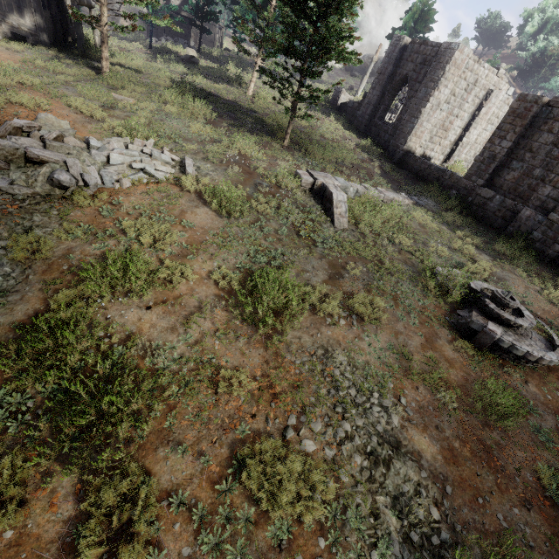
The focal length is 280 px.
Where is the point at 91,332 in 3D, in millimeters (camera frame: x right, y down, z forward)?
(-3638, 1021, 5402)

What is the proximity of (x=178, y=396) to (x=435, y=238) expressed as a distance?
12.0 m

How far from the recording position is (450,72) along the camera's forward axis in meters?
16.8

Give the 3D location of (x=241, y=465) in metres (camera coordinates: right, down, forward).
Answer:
(-0.62, 3.05, 4.59)

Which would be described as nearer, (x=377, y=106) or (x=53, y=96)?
(x=53, y=96)

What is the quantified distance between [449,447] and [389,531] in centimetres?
214

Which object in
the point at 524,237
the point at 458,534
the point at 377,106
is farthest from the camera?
the point at 377,106

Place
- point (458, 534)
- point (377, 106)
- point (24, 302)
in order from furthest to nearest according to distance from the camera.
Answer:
point (377, 106), point (24, 302), point (458, 534)

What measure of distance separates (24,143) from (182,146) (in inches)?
214

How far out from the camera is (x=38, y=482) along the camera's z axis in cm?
389

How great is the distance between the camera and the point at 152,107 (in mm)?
13594

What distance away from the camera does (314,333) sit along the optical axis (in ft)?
23.1

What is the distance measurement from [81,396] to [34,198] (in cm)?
585

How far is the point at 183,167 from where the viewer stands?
1070 cm

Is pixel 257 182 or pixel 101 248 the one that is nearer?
pixel 101 248

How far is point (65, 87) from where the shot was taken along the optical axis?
12484 millimetres

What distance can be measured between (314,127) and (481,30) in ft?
310

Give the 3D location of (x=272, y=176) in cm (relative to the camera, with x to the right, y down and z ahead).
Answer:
(-32, -442, 1203)

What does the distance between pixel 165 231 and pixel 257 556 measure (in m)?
7.05

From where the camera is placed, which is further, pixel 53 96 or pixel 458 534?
pixel 53 96

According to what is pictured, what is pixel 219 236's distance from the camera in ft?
27.9

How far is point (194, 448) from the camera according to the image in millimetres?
4645

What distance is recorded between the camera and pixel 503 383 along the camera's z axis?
6.66 m
